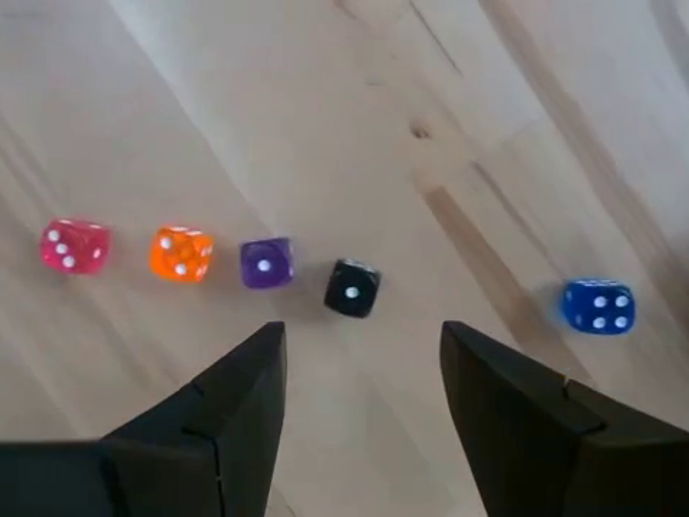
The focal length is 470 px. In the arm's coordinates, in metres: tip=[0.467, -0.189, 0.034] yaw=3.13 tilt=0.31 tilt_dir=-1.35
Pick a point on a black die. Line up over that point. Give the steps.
Black die: at (352, 287)
Where the gripper would land: (371, 318)
Error right in the image ≈ -0.006 m
Error up in the image ≈ 0.009 m
Image right, in the arm's axes = (cos(yaw), sin(yaw)) = (cos(3.13), sin(3.13)) = (-1.000, 0.012)
Image up, in the arm's axes = (-sin(yaw), cos(yaw)) = (-0.012, -1.000)
Move = error right × image right + error up × image up = -0.006 × (-1.000, 0.012) + 0.009 × (-0.012, -1.000) = (0.006, -0.009) m
Target = tip + move = (0.467, -0.189) + (0.006, -0.009) = (0.473, -0.198) m
Length of the move = √(0.006² + (-0.009)²) = 0.011 m
Lined up before moving (within 0.02 m)? 0.011 < 0.02, so yes
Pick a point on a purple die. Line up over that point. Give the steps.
Purple die: at (264, 264)
Where the gripper would land: (371, 318)
Error right in the image ≈ -0.030 m
Error up in the image ≈ 0.016 m
Image right, in the arm's axes = (cos(yaw), sin(yaw)) = (cos(3.13), sin(3.13)) = (-1.000, 0.012)
Image up, in the arm's axes = (-sin(yaw), cos(yaw)) = (-0.012, -1.000)
Move = error right × image right + error up × image up = -0.030 × (-1.000, 0.012) + 0.016 × (-0.012, -1.000) = (0.030, -0.016) m
Target = tip + move = (0.467, -0.189) + (0.030, -0.016) = (0.497, -0.205) m
Length of the move = √(0.030² + (-0.016)²) = 0.034 m
Lined up before moving (within 0.02 m)? 0.034 ≥ 0.02, so no
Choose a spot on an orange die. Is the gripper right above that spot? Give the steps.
Orange die: at (181, 254)
Where the gripper would land: (371, 318)
Error right in the image ≈ -0.054 m
Error up in the image ≈ 0.018 m
Image right, in the arm's axes = (cos(yaw), sin(yaw)) = (cos(3.13), sin(3.13)) = (-1.000, 0.012)
Image up, in the arm's axes = (-sin(yaw), cos(yaw)) = (-0.012, -1.000)
Move = error right × image right + error up × image up = -0.054 × (-1.000, 0.012) + 0.018 × (-0.012, -1.000) = (0.054, -0.019) m
Target = tip + move = (0.467, -0.189) + (0.054, -0.019) = (0.521, -0.208) m
Length of the move = √(0.054² + (-0.019)²) = 0.057 m
Lined up (within 0.02 m)? 0.057 ≥ 0.02, so no
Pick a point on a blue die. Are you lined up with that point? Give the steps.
Blue die: at (597, 308)
Where the gripper would land: (371, 318)
Error right in the image ≈ 0.063 m
Error up in the image ≈ 0.003 m
Image right, in the arm's axes = (cos(yaw), sin(yaw)) = (cos(3.13), sin(3.13)) = (-1.000, 0.012)
Image up, in the arm's axes = (-sin(yaw), cos(yaw)) = (-0.012, -1.000)
Move = error right × image right + error up × image up = 0.063 × (-1.000, 0.012) + 0.003 × (-0.012, -1.000) = (-0.063, -0.002) m
Target = tip + move = (0.467, -0.189) + (-0.063, -0.002) = (0.404, -0.191) m
Length of the move = √((-0.063)² + (-0.002)²) = 0.063 m
Lined up (within 0.02 m)? 0.063 ≥ 0.02, so no
